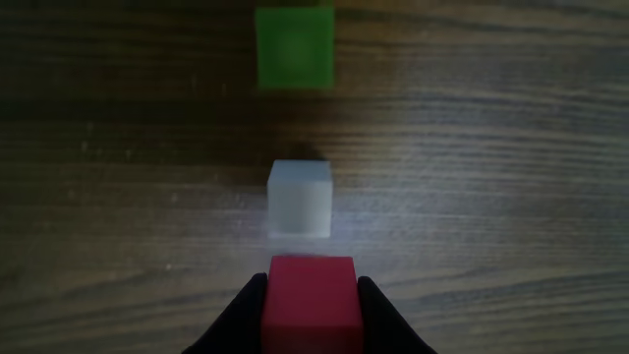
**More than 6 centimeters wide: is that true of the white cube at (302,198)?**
no

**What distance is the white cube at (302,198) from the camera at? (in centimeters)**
Approximately 13.5 centimeters.

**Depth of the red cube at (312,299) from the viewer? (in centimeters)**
About 8.6 centimeters from the camera.

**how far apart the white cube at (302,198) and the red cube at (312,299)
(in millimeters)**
Around 54 millimeters, point to point.

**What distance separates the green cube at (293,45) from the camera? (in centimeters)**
Depth: 10.9 centimeters.

